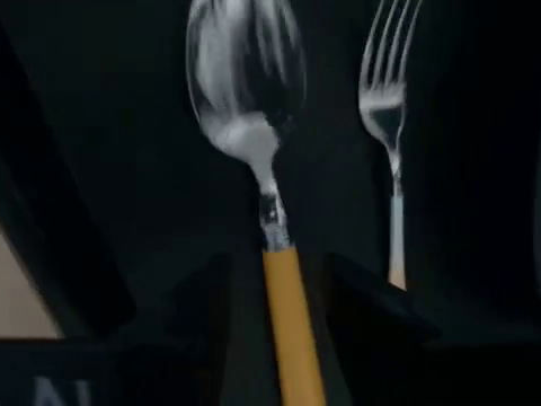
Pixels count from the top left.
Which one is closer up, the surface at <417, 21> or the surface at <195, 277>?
the surface at <195, 277>

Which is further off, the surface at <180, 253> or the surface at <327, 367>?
the surface at <327, 367>

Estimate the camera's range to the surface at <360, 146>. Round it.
roughly 0.15 m

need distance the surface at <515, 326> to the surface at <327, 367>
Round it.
roughly 0.10 m

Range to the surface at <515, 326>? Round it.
roughly 0.19 m

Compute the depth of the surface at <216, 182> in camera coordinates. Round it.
roughly 0.13 m

